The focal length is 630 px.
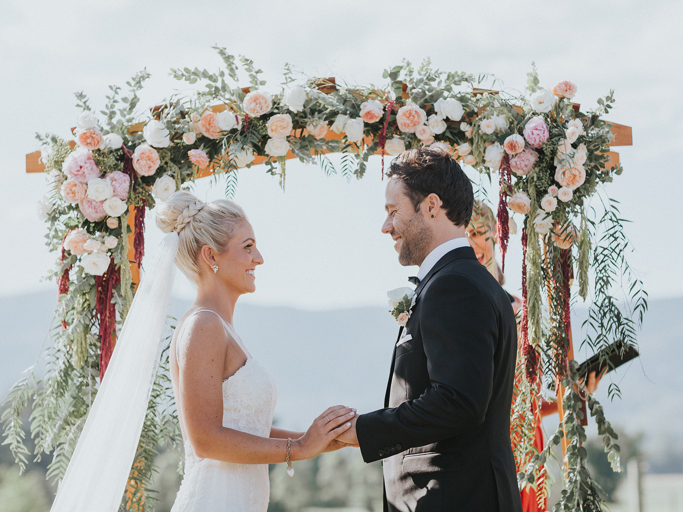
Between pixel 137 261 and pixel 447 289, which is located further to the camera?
pixel 137 261

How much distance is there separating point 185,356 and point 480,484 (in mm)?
1270

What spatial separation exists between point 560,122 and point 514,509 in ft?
8.44

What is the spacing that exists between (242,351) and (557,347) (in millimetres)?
2149

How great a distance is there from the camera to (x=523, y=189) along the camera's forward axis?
405 centimetres

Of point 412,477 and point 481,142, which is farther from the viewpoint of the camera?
point 481,142

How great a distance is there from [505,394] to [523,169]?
1954 mm

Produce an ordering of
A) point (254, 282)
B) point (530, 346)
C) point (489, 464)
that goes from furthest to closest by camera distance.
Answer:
point (530, 346), point (254, 282), point (489, 464)

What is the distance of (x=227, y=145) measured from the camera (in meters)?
4.00

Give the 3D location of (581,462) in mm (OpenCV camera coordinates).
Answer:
(1482, 1276, 3875)

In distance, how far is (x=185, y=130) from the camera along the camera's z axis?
402 cm

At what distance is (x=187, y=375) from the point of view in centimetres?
260

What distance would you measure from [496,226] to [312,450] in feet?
6.68

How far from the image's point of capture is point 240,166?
13.1 feet

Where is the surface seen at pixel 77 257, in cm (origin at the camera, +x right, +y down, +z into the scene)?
(-170, 1, 404)

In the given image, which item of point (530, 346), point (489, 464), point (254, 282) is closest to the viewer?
point (489, 464)

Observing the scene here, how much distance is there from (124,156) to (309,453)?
2.46 metres

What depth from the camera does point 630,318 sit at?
12.9 feet

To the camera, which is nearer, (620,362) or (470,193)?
(470,193)

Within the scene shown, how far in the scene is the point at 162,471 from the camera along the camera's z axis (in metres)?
10.2

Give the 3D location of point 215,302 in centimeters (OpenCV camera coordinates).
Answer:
(-59, 22, 290)

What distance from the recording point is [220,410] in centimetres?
262

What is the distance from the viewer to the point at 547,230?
3962 mm
